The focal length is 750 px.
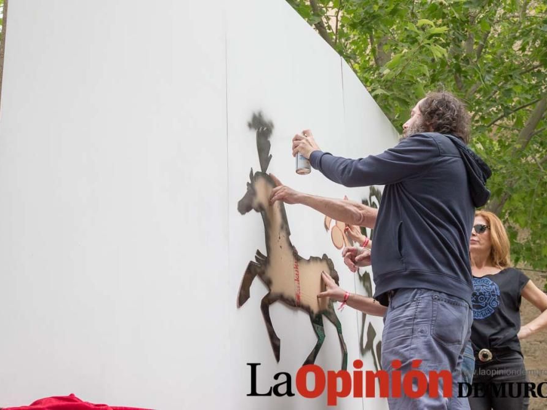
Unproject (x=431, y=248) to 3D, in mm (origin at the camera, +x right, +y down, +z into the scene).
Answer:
(535, 148, 2540)

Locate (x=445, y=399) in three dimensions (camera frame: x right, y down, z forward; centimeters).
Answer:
(57, 64, 246)

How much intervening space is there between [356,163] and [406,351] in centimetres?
68

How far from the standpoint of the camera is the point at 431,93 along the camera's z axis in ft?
9.66

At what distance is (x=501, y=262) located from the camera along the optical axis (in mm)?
3852

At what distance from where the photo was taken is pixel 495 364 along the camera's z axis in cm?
352

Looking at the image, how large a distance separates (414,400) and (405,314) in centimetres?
28

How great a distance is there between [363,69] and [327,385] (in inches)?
181

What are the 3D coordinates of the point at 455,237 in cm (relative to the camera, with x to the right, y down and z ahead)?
(63, 11, 260)

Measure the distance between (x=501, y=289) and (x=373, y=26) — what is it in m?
3.50

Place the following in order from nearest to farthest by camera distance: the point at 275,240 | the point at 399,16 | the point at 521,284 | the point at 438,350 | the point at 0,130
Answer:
the point at 0,130 < the point at 438,350 < the point at 275,240 < the point at 521,284 < the point at 399,16

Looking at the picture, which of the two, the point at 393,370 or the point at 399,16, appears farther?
the point at 399,16

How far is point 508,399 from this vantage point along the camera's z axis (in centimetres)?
347

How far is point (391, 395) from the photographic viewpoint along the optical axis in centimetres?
248

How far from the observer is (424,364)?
7.90ft

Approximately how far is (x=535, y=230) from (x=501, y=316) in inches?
182

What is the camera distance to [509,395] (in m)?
3.47

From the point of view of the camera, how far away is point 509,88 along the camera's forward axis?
23.9 feet

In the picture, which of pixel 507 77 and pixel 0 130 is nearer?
pixel 0 130

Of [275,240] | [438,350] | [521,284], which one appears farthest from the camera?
[521,284]

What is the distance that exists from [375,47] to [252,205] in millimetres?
5206

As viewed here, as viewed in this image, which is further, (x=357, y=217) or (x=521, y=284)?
(x=521, y=284)

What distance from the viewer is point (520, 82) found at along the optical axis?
7.32 m
